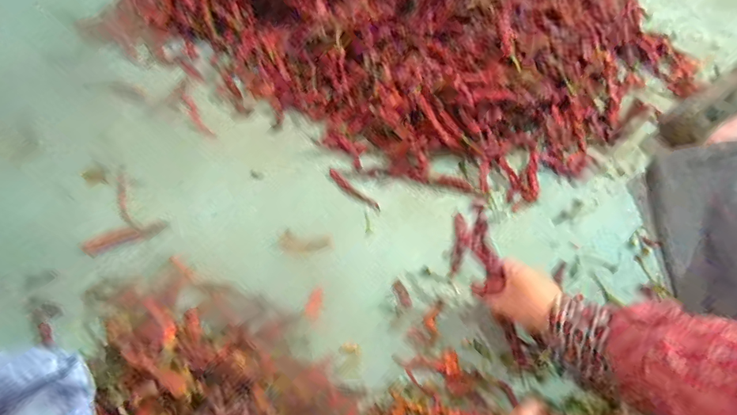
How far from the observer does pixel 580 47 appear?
754mm

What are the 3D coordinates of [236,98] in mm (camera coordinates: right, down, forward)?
(-217, -180, 735)

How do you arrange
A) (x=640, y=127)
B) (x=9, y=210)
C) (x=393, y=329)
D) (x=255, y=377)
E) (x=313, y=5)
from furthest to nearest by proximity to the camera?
(x=313, y=5), (x=640, y=127), (x=9, y=210), (x=393, y=329), (x=255, y=377)

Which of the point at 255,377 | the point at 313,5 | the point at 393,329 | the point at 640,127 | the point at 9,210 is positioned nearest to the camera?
the point at 255,377

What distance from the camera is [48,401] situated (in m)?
0.40

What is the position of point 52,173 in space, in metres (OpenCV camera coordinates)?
(-0.459, -0.050, 0.647)

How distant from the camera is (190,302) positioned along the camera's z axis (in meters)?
0.53

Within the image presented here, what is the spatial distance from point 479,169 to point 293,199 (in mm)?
274

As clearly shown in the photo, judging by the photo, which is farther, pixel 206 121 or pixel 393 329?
pixel 206 121

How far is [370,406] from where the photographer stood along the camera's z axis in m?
0.47

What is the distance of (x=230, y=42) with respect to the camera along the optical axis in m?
0.79

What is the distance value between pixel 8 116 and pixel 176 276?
42.2cm

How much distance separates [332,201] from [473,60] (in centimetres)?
30.7

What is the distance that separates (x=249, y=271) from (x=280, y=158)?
191 mm

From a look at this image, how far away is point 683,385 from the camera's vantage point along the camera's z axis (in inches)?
12.29

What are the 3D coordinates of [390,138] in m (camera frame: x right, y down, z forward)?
(0.033, -0.103, 0.671)

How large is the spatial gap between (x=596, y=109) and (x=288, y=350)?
0.58 m

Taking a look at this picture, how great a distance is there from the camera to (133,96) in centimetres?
73.9

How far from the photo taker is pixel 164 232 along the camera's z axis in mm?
596

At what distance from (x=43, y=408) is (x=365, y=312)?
32.5 cm

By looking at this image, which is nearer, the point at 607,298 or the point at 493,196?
the point at 607,298

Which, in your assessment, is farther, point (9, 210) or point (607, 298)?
point (9, 210)

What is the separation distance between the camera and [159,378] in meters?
0.43
